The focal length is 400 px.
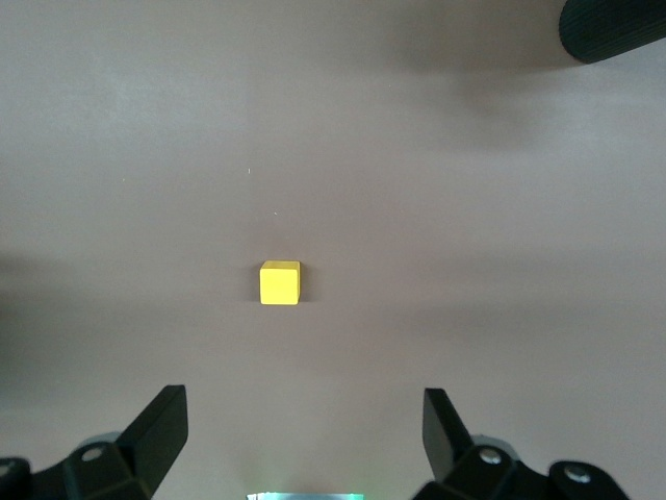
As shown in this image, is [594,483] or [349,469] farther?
[349,469]

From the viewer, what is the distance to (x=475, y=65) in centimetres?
52.7

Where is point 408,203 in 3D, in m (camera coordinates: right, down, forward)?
(0.102, -0.067, 0.565)

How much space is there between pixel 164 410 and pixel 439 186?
0.495 metres

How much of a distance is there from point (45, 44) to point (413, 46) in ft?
1.559

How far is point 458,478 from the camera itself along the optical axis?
0.322 ft

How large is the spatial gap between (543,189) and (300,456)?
0.555m

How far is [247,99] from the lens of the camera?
0.532m

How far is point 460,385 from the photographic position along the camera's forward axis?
2.058 feet

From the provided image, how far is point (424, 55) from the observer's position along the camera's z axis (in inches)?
20.63

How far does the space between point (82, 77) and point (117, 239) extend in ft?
0.710

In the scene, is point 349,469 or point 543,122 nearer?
point 543,122

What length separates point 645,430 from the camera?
2.131ft

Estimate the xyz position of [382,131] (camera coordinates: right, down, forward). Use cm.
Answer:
(6.3, -16.2, 54.3)

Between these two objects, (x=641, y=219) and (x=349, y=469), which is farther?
(x=349, y=469)

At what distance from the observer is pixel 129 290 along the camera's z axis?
58.6 cm

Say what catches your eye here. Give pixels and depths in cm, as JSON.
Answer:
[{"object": "block", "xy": [280, 282], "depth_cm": 53.4}]

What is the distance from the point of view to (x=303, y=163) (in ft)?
1.807
